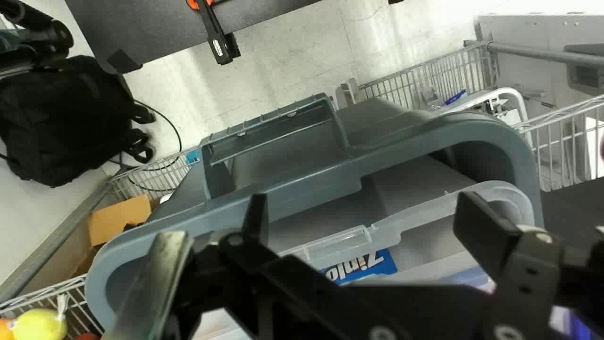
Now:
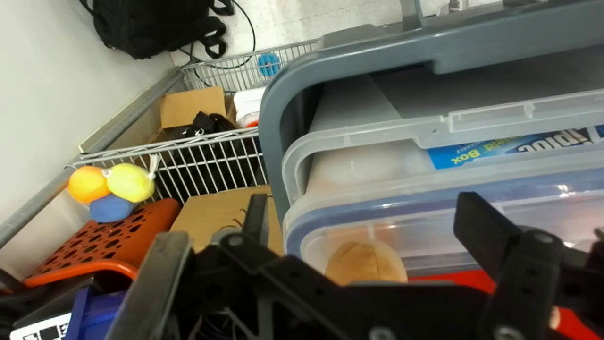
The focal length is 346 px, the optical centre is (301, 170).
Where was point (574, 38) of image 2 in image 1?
[312, 200]
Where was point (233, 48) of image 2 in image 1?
[161, 150]
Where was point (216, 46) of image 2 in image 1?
[143, 152]
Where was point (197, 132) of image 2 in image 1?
hidden
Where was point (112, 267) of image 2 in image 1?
out of view
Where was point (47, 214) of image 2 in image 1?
out of view
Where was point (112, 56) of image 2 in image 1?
[31, 187]
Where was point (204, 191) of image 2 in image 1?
hidden
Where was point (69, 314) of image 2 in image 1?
out of view
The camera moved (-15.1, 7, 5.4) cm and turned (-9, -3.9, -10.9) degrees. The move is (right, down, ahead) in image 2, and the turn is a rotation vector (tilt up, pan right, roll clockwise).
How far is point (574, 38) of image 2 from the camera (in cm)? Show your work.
Match in image 1: (312, 200)
Lens distortion: small
Corrected for the turn = (312, 200) rotated by (9, 3.9, 10.9) degrees = (335, 150)
Parallax in x = 335 - 574 = -239 px
Pixels from centre = 335 - 301 = 34 px
Depth = (focal length * move right - pixels from centre * move ahead) / parallax = (346 * (-15.1) - 34 * 5.4) / (-239) = (-5224.6 - 183.6) / (-239) = -5408.2 / (-239) = 22.6 cm
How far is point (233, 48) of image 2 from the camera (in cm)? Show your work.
Match in image 1: (161, 150)
Lens distortion: small
Corrected for the turn = (161, 150) rotated by (9, 3.9, 10.9) degrees = (196, 72)
Parallax in x = 196 - 233 = -37 px
Pixels from centre = 196 - 301 = -105 px
Depth = (focal length * move right - pixels from centre * move ahead) / parallax = (346 * (-15.1) - (-105) * 5.4) / (-37) = (-5224.6 - (-567)) / (-37) = -4657.6 / (-37) = 125.9 cm
